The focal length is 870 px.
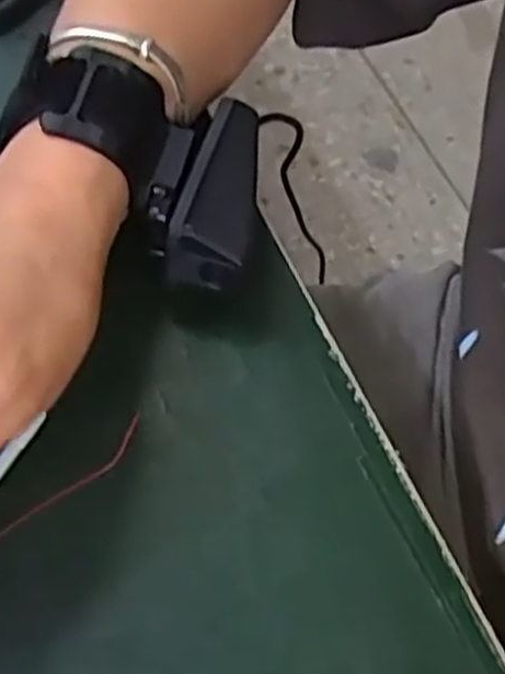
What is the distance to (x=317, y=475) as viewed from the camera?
294 millimetres

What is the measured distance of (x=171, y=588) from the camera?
10.84 inches

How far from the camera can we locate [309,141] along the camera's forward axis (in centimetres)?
126.8

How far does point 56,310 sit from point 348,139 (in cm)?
109.2

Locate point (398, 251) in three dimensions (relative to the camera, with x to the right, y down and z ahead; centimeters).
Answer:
(19.2, -11.5, 117.5)

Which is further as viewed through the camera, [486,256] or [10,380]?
[486,256]

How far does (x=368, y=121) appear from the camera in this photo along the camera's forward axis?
1.25 metres

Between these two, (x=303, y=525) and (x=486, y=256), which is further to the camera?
(x=486, y=256)

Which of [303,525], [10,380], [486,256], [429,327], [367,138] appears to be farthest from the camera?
[367,138]

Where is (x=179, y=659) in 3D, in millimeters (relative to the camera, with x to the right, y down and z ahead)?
(-23, 99, 265)

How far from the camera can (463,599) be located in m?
0.28

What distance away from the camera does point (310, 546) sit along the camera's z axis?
11.22 inches

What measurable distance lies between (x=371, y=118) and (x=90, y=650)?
108.9 cm

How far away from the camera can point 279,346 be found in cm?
31.4

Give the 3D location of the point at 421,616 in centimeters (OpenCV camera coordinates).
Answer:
(5.3, 8.8, 27.8)

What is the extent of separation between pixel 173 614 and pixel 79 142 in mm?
151

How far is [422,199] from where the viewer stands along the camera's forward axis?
1234mm

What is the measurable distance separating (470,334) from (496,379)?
2.2cm

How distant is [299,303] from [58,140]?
0.358ft

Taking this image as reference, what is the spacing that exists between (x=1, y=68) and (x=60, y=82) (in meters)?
0.11

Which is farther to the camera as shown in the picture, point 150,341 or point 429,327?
point 429,327

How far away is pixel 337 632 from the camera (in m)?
0.27

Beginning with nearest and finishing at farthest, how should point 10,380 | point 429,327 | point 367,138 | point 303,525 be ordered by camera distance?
point 10,380 → point 303,525 → point 429,327 → point 367,138
